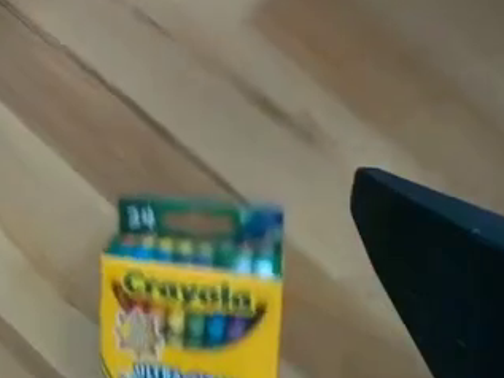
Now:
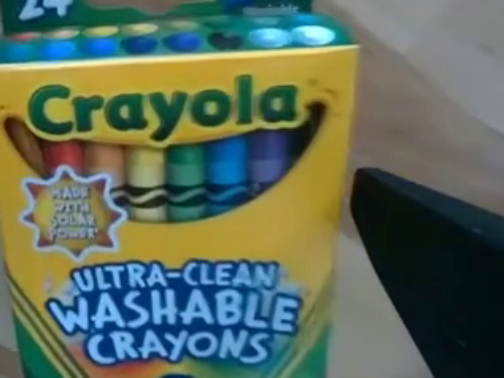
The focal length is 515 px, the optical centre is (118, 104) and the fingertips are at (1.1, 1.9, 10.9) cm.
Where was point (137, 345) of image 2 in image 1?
out of view
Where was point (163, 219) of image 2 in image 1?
[182, 346]
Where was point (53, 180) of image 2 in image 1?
[131, 314]
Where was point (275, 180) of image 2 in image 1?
[239, 338]
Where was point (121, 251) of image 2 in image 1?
[160, 359]
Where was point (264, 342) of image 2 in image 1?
out of view
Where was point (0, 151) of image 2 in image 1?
[108, 297]
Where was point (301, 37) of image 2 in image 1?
[257, 268]
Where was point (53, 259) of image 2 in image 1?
[125, 355]
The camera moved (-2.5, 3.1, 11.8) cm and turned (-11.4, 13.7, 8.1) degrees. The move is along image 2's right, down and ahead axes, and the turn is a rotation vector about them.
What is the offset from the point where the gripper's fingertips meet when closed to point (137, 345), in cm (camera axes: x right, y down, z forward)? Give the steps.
Match in image 1: out of view, so can't triangulate
Depth ≈ 11.1 cm
Right of the camera = (x - centre x) * depth / focal length = (137 - 118) * 11.1 / 515 = 0.4 cm
Down from the camera = (y - centre y) * depth / focal length = (345 - 104) * 11.1 / 515 = 5.2 cm
Offset = (right, down, depth) - fingertips = (0.4, 5.2, 11.1) - (1.1, 1.9, 10.9) = (-0.7, 3.3, 0.2) cm
Would the fingertips close on that exact spot? no
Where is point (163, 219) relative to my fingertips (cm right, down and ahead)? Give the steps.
Match in image 1: (182, 346)
Lens distortion: small
Corrected for the turn = (182, 346) rotated by (11.4, -13.7, -8.1) degrees = (82, 227)
Parallax in x = 82 - 163 = -81 px
Pixels from centre = 82 - 118 = -36 px
Depth = (focal length * move right - pixels from centre * move ahead) / parallax = (515 * (-2.5) - (-36) * 11.8) / (-81) = (-1287.5 - (-424.8)) / (-81) = -862.7 / (-81) = 10.7 cm
Right of the camera = (x - centre x) * depth / focal length = (163 - 118) * 10.7 / 515 = 0.9 cm
Down from the camera = (y - centre y) * depth / focal length = (219 - 104) * 10.7 / 515 = 2.4 cm
Offset = (right, down, depth) - fingertips = (0.9, 2.4, 10.7) - (1.1, 1.9, 10.9) = (-0.2, 0.5, -0.2) cm
Would the fingertips close on that exact spot? yes
